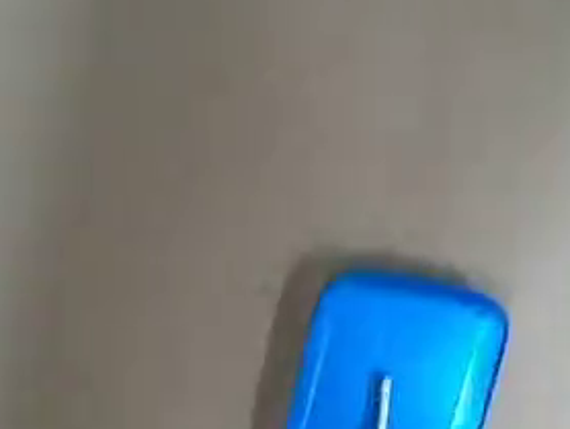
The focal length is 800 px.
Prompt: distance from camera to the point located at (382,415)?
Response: Around 33.3 cm.

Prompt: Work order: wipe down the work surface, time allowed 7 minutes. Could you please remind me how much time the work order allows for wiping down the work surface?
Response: The work order allows 7 minutes.

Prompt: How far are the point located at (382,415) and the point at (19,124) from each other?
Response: Around 19.0 cm.

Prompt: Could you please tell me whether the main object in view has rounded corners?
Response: Yes, the corners that can be seen are rounded.

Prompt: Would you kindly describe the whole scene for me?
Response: A glossy, bright blue object lies on a plain greyish-brown surface, with part of it cut off by the bottom edge of the photo. A thin, pale strip shows near its middle, and a soft shadow falls around its upper and left sides. The rest of the surface looks empty.

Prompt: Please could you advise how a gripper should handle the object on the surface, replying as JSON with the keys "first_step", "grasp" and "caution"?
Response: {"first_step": "move the camera so the whole object is in view", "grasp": "close gently on two opposite sides", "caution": "the shiny surface may be slippery, and the thin strip near the middle should be left undisturbed"}

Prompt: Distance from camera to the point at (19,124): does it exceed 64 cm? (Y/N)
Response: N.

